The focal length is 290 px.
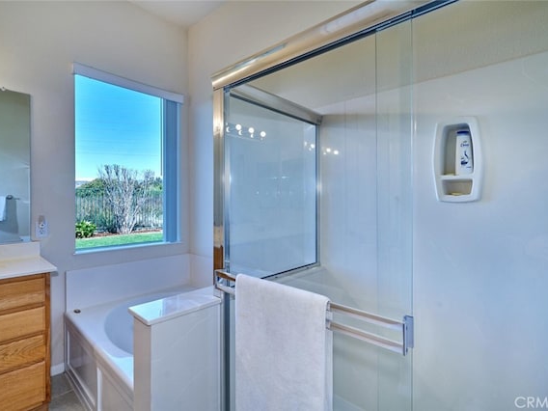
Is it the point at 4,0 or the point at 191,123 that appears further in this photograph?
the point at 191,123

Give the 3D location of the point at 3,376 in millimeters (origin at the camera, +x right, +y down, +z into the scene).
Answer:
(-1318, 835, 1439)

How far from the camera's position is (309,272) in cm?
173

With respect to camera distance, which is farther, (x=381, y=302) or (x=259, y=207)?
(x=259, y=207)

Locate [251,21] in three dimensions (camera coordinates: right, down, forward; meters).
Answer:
(-0.17, -1.38, 2.16)

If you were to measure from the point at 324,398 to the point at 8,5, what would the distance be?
2773mm

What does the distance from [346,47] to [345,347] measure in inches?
59.4

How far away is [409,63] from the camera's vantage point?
135cm

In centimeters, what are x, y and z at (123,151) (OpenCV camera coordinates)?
(-123, -44, 240)

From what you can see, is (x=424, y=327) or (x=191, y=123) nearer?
(x=424, y=327)

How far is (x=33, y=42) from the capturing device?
1.92 meters

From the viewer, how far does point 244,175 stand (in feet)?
5.66

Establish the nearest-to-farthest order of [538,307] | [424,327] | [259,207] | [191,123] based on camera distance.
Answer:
[538,307] → [424,327] → [259,207] → [191,123]

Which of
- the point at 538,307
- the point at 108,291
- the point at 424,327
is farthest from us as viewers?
the point at 108,291

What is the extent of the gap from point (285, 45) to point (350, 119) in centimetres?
65

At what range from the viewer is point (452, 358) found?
1.37m

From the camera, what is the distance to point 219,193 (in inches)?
62.8

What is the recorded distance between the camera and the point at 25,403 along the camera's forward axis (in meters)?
1.51

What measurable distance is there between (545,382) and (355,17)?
63.8 inches

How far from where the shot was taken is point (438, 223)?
4.60ft

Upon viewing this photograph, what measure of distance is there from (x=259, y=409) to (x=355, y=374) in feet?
1.92

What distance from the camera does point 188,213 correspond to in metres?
2.72

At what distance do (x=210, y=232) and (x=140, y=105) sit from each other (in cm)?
125
